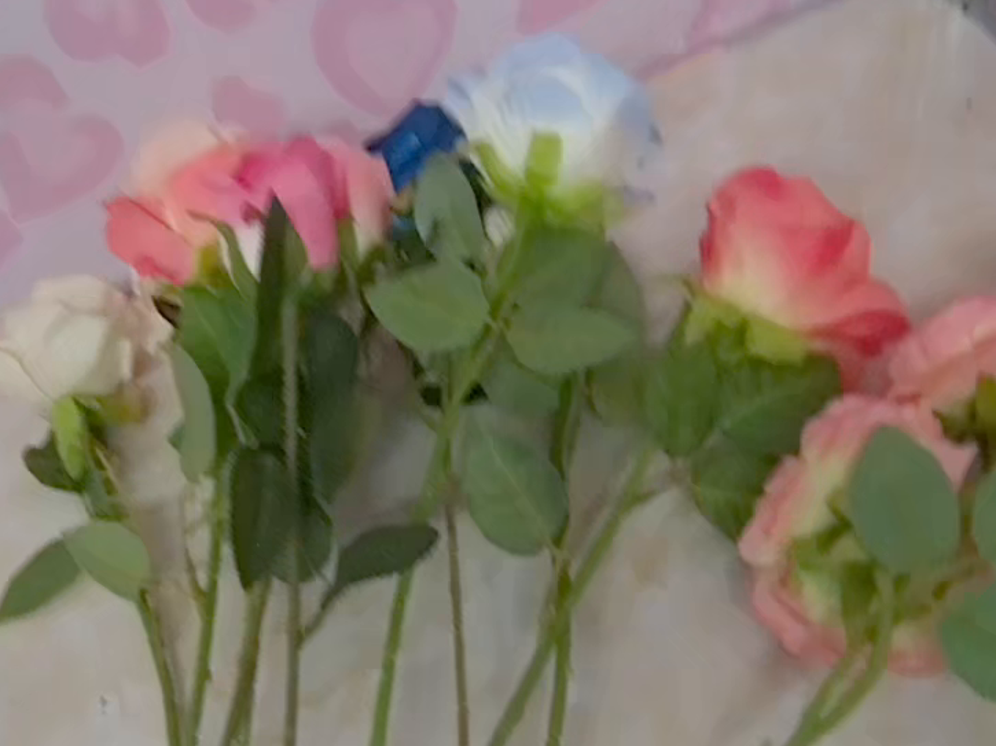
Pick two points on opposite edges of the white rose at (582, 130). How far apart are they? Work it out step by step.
Real size ≈ 7.3 cm
Endpoints: (482, 71), (645, 168)
Apparent size = √((645 − 482)² + (168 − 71)²) = 190 px
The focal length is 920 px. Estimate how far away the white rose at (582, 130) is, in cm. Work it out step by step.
Depth = focal length × real size / apparent size = 920 × 7.3 / 190 = 35.3 cm
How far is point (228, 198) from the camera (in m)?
0.36
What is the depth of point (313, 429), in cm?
32.6
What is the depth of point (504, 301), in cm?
35.1
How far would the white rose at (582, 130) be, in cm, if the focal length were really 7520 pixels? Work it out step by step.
Depth = focal length × real size / apparent size = 7520 × 7.3 / 190 = 288.9 cm
